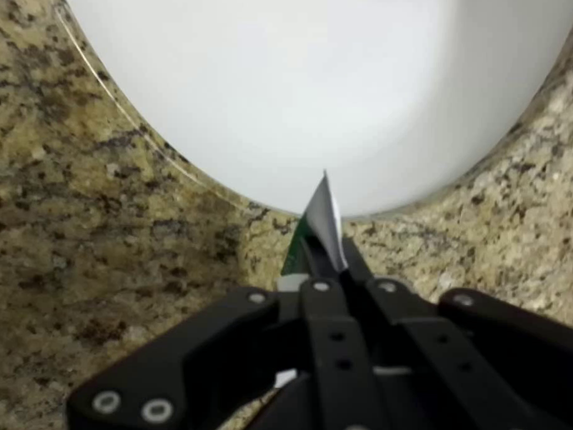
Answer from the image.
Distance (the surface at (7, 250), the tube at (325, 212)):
17cm
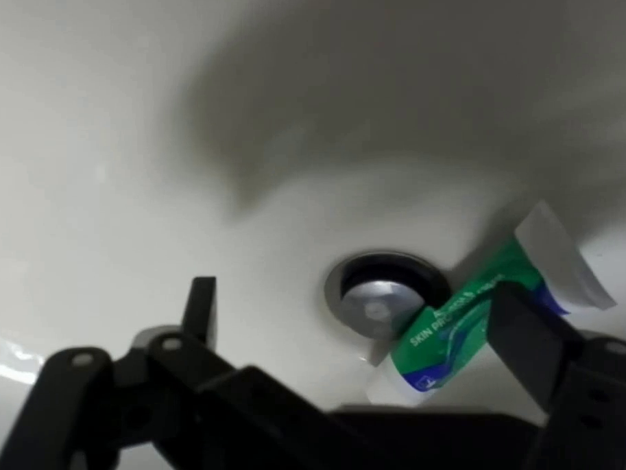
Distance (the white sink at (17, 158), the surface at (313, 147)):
11cm
